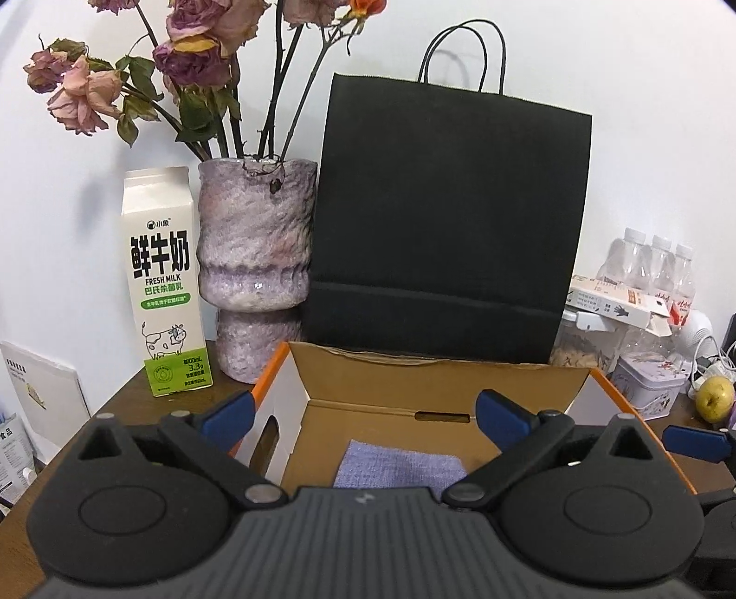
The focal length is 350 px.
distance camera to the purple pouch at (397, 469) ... 24.8 cm.
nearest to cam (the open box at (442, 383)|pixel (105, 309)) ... The open box at (442, 383).
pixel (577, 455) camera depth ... 7.9 cm.
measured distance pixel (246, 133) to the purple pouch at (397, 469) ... 41.3 cm.
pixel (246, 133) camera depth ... 38.9 cm.
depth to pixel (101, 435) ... 6.9 cm.
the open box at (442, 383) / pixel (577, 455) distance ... 25.1 cm.
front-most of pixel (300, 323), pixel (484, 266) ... Pixel (484, 266).
